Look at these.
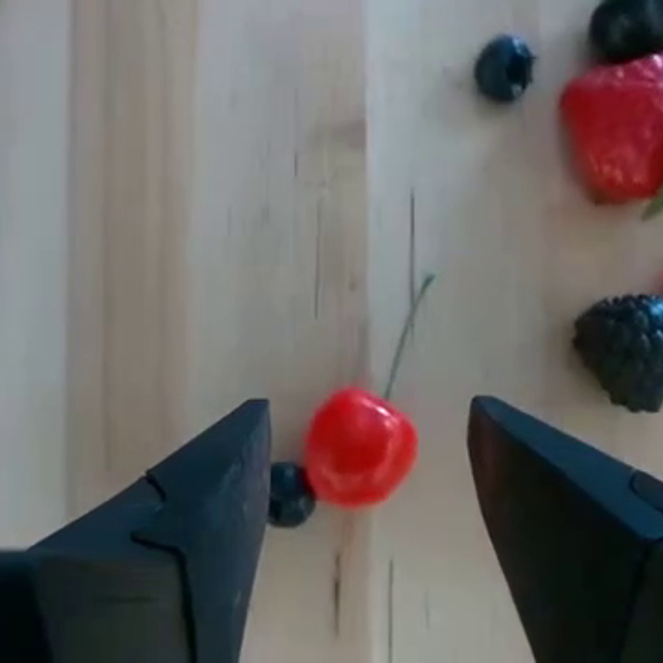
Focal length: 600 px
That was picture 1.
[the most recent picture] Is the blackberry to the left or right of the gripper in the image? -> Right
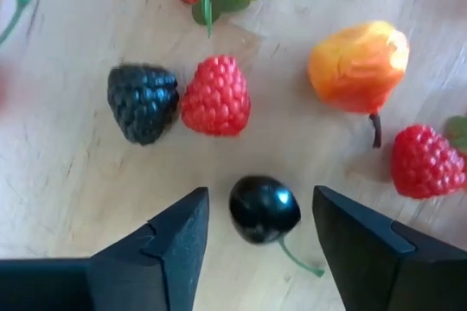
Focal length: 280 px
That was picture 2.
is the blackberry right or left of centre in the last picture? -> Left
